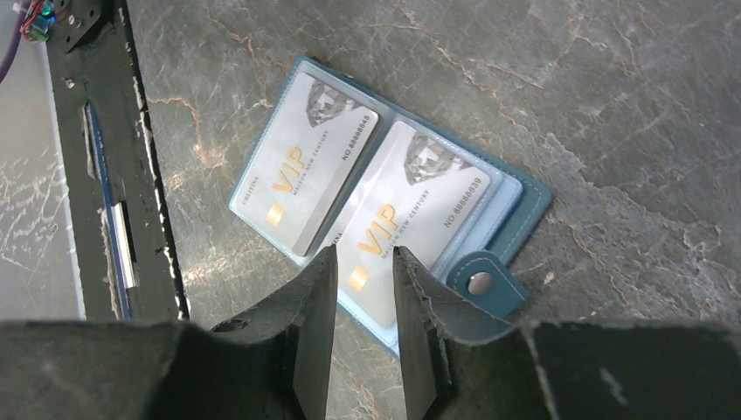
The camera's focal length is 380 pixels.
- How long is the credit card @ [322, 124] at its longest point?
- Around 3.4 inches.
